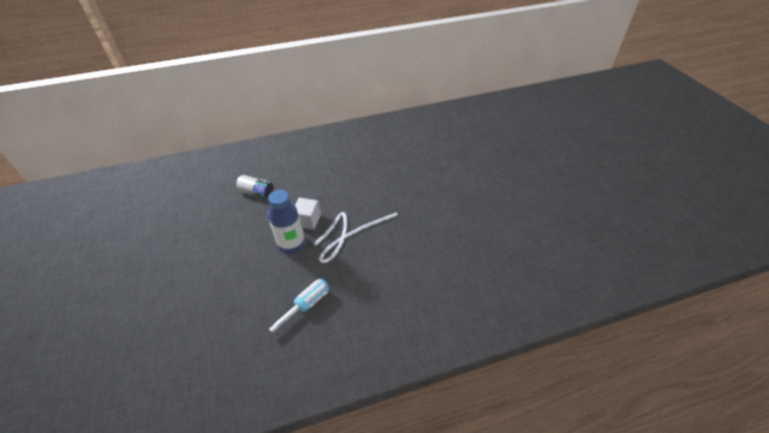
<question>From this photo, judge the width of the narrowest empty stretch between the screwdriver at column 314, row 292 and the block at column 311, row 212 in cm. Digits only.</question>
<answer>11.9</answer>
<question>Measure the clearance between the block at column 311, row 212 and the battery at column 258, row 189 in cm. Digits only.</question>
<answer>7.6</answer>
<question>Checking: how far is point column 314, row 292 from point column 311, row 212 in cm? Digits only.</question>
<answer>15.6</answer>
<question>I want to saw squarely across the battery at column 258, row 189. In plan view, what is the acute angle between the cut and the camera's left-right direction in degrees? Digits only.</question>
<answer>68</answer>
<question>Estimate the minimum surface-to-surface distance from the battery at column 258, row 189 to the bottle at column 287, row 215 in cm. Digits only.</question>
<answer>9.5</answer>
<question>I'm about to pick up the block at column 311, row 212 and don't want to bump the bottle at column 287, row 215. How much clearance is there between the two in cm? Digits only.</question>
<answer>1.4</answer>
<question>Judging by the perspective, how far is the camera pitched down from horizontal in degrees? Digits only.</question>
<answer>47</answer>
